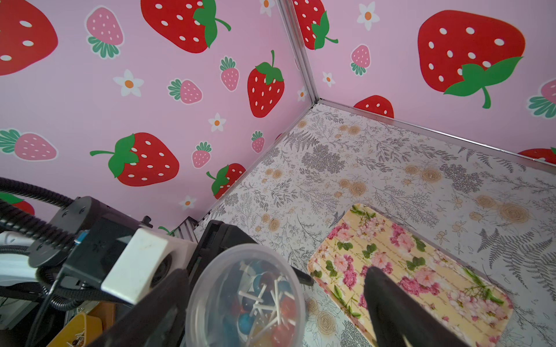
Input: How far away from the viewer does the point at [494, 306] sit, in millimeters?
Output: 328 mm
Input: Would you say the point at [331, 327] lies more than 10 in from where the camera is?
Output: Yes
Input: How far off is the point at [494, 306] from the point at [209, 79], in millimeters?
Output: 813 mm
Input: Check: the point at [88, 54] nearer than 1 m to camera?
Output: Yes
